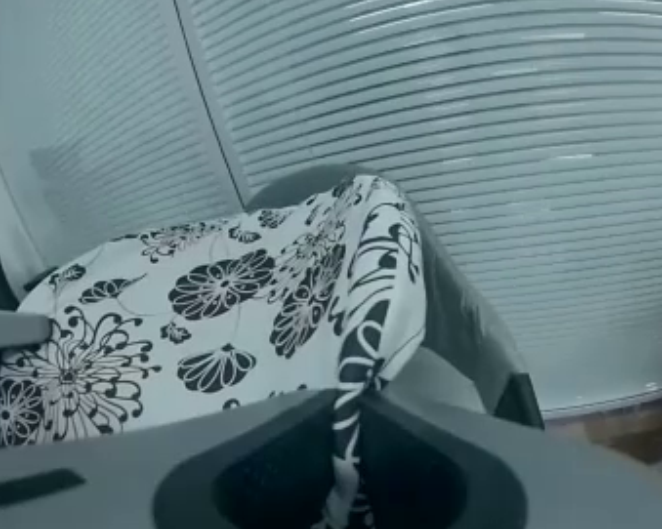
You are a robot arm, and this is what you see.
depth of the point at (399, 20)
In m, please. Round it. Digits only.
0.36
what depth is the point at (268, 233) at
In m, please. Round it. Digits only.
0.28
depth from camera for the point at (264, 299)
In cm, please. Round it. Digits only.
22
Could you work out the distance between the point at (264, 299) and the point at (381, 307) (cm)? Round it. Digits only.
13
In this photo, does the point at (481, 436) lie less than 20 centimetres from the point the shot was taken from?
yes
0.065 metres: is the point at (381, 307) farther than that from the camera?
yes
